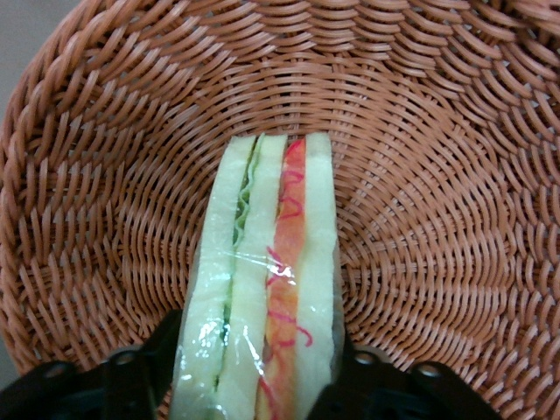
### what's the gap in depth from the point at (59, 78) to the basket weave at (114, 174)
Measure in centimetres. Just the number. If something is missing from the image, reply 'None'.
4.9

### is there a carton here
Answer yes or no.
no

